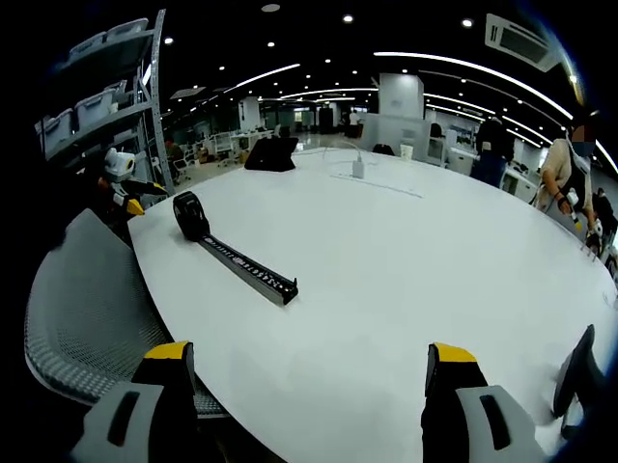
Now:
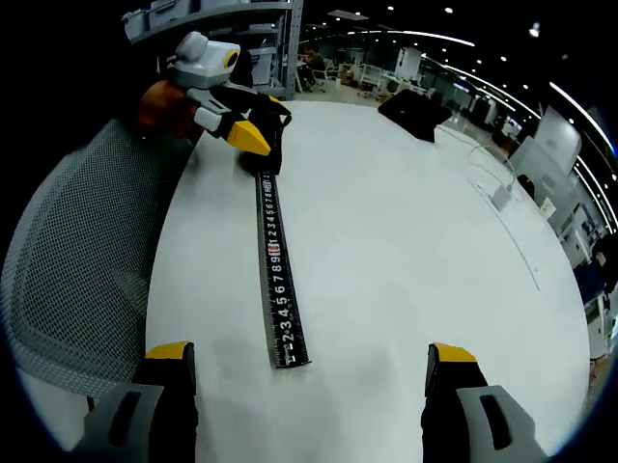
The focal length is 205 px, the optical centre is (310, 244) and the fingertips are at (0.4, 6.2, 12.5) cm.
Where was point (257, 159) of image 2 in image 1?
[192, 228]
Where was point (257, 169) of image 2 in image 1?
[194, 235]
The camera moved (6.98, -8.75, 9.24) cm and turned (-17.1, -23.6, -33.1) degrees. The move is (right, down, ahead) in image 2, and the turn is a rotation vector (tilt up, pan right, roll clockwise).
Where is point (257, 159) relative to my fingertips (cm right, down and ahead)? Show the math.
In image 1: (192, 228)
Lens distortion: too large to triangulate
Estimated depth ~ 24.5 cm
Right of the camera ~ -7.0 cm
Down from the camera ~ -11.2 cm
From the fingertips = (right, down, depth) - fingertips = (-7.0, -11.2, 24.5) - (0.4, 6.2, 12.5) = (-7.4, -17.4, 12.0) cm
Between the fingers? no
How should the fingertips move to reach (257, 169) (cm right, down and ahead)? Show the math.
In image 1: (194, 235)
Lens distortion: too large to triangulate
Estimated depth ~ 25.3 cm
Right of the camera ~ -7.1 cm
Down from the camera ~ -10.1 cm
From the fingertips = (right, down, depth) - fingertips = (-7.1, -10.1, 25.3) - (0.4, 6.2, 12.5) = (-7.5, -16.3, 12.8) cm
Between the fingers? no
